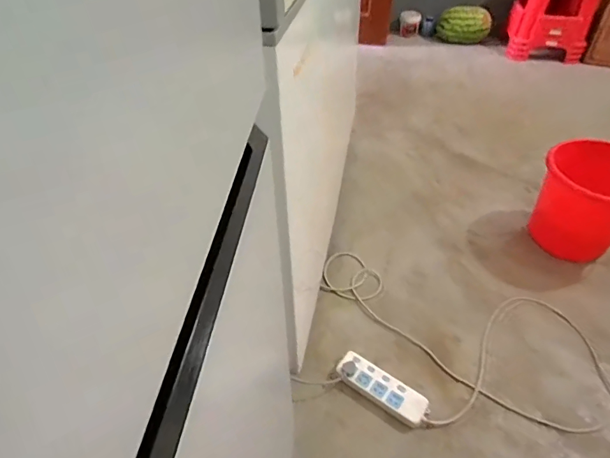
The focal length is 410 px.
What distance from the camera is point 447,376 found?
103.4 cm

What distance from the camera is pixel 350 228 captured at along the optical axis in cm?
146.8

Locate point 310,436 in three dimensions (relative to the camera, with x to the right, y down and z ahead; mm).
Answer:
(13, 463, 916)

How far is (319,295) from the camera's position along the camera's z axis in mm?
1185

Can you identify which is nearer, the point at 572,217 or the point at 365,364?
the point at 365,364

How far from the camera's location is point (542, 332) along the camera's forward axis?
1103 mm

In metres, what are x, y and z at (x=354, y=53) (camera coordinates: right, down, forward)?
(0.181, -0.637, 1.489)

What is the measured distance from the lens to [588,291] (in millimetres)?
1216

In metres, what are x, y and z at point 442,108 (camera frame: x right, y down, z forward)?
(0.689, -0.604, 2.052)

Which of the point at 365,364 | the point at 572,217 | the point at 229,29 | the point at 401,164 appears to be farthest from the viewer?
the point at 401,164

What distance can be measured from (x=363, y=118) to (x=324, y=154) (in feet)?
2.023

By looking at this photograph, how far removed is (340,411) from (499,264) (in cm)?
71.8

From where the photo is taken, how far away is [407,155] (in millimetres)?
1740

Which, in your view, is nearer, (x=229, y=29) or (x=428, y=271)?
(x=229, y=29)

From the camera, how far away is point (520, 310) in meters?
1.141

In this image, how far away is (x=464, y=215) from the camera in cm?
140.9

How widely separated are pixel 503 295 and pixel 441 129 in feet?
3.701

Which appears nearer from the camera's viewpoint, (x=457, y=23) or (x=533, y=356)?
(x=533, y=356)

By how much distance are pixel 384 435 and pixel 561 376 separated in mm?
494

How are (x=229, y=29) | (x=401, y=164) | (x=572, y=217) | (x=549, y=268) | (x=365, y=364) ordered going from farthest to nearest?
1. (x=401, y=164)
2. (x=549, y=268)
3. (x=572, y=217)
4. (x=365, y=364)
5. (x=229, y=29)

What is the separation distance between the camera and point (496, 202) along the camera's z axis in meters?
1.492

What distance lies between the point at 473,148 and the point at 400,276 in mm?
1010

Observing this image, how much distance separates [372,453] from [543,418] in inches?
16.04
